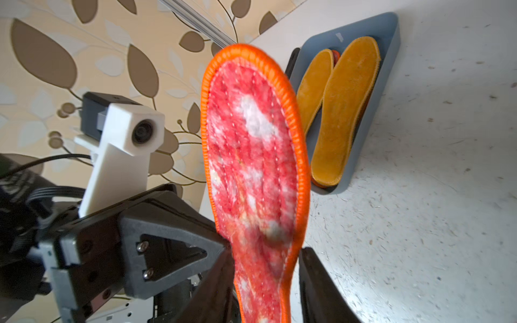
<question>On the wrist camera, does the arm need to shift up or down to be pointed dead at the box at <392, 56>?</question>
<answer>Up</answer>
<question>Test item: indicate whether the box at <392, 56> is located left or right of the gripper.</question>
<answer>Right</answer>
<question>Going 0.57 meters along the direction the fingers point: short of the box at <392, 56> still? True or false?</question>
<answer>False</answer>
